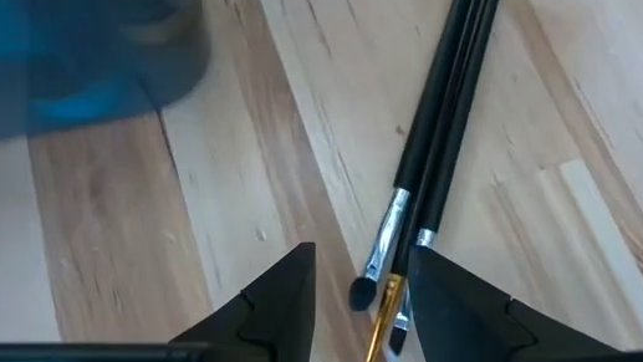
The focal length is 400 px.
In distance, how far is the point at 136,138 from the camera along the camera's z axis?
5.28 inches

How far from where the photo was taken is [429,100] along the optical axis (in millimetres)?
137

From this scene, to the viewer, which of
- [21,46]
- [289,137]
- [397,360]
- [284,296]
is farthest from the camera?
[289,137]

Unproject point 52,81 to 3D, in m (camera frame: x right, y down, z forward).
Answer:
(-0.072, -0.026, 0.109)

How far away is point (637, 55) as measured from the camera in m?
0.149

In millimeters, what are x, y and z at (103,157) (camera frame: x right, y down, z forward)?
(-71, -8, 132)

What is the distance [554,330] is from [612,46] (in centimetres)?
13.6

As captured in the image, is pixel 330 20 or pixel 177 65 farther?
pixel 330 20

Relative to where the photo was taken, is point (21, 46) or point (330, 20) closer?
point (21, 46)

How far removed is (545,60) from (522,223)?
0.063 metres

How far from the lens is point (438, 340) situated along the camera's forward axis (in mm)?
84

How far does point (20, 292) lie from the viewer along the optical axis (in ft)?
0.388

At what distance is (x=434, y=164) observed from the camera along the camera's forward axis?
0.130 meters

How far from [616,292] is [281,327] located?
0.379ft

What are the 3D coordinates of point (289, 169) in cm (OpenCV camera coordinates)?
(-1.0, -0.4, 13.2)

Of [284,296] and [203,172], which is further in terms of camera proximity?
[203,172]

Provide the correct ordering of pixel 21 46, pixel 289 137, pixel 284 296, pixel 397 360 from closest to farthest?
pixel 284 296
pixel 21 46
pixel 397 360
pixel 289 137

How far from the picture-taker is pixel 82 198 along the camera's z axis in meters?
0.128

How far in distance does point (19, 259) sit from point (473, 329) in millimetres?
129

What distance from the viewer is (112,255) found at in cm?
12.2

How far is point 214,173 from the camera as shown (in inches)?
5.16

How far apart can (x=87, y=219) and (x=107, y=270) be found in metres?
0.018
